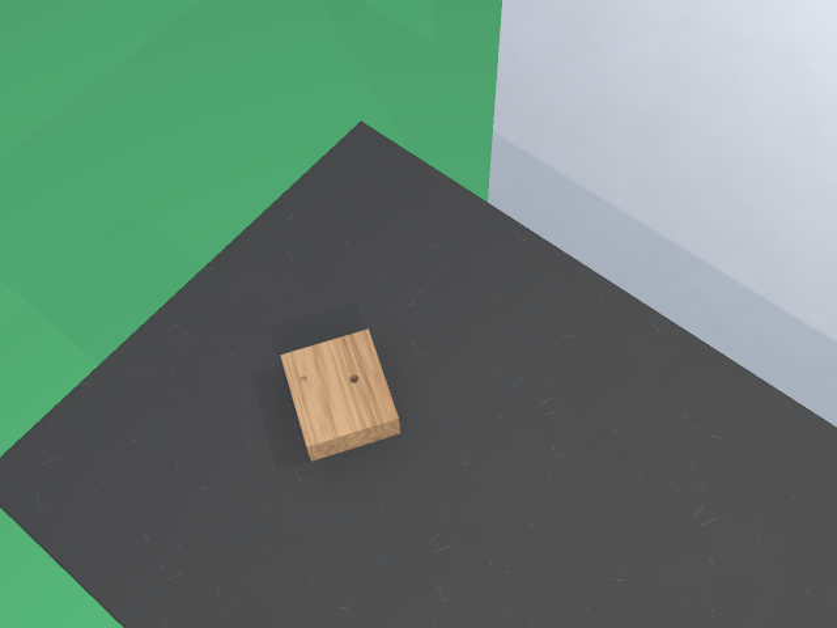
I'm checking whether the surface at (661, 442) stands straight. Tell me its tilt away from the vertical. about 90 degrees
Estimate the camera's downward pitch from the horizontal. about 61 degrees
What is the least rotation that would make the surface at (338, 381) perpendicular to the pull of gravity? about 0 degrees
